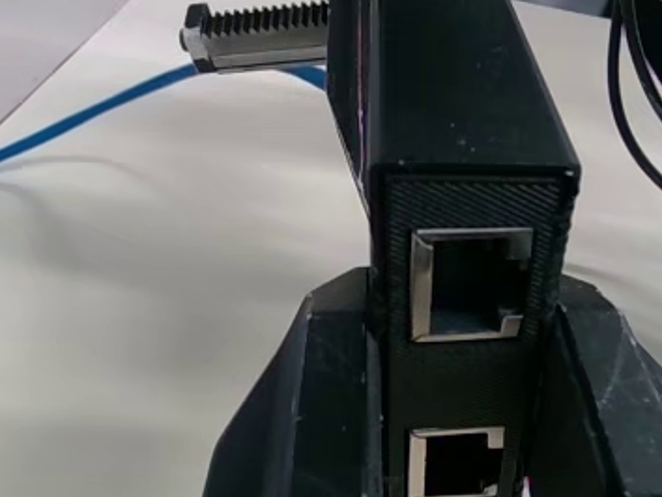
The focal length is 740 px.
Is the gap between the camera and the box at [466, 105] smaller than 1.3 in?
Nope
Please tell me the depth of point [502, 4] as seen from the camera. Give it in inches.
About 3.8 in
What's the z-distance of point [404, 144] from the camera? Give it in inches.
About 2.8 in
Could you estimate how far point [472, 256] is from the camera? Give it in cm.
About 7.4 cm
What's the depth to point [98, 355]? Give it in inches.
About 10.7 in
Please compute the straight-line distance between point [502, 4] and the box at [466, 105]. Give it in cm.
About 2.7 cm
